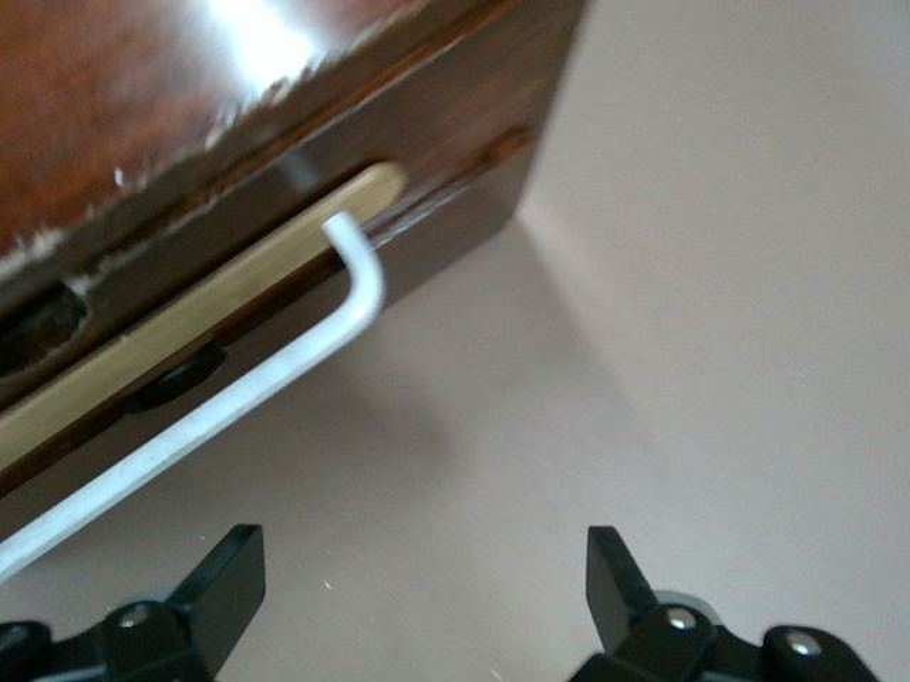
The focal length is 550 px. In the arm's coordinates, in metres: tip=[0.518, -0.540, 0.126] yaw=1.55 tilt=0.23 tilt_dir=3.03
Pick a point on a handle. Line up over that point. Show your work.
Handle: at (359, 311)
Where the gripper would land: (437, 496)
Offset right in the picture ≈ -0.016 m
Offset up in the picture ≈ 0.071 m
Picture right, in the arm's axes = (cos(yaw), sin(yaw)) = (cos(1.55), sin(1.55)) = (0.021, 1.000)
Picture up, in the arm's axes = (-sin(yaw), cos(yaw)) = (-1.000, 0.021)
Move = offset right × picture right + offset up × picture up = -0.016 × (0.021, 1.000) + 0.071 × (-1.000, 0.021) = (-0.071, -0.015) m
New position = tip + move = (0.518, -0.540) + (-0.071, -0.015) = (0.447, -0.555) m
Distance to move = √((-0.071)² + (-0.015)²) = 0.073 m
Already lined up (within 0.02 m)? 0.073 ≥ 0.02, so no
